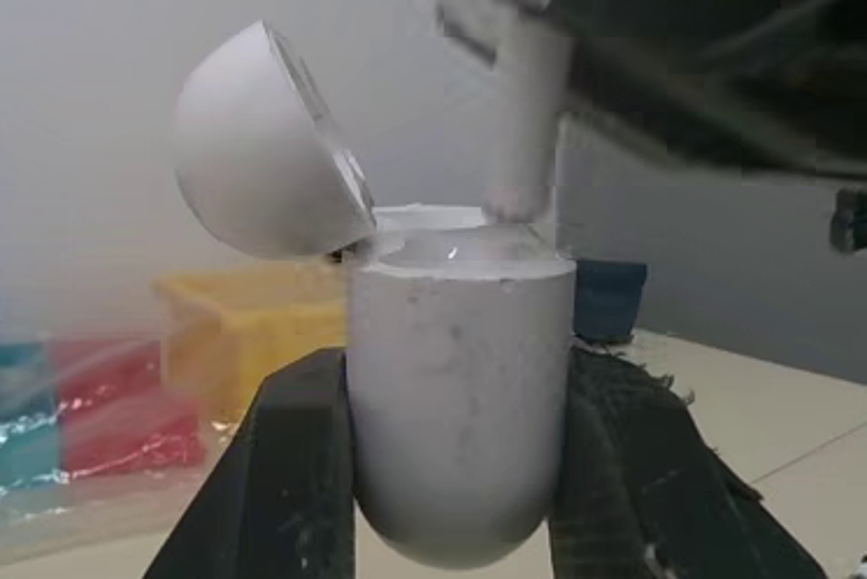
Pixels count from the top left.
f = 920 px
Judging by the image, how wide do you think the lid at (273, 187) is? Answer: around 14 millimeters
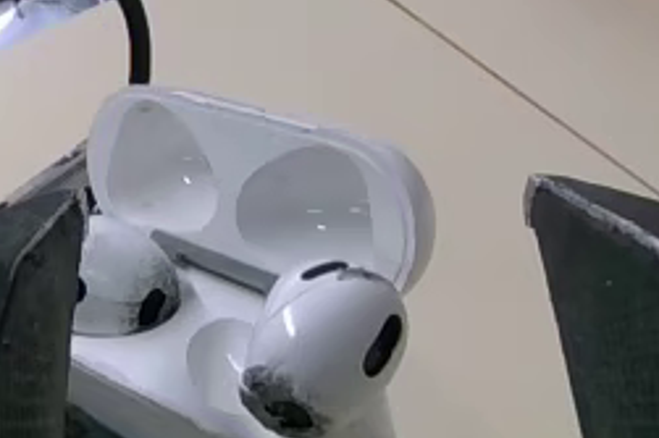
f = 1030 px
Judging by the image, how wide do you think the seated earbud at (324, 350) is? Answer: around 17 millimeters
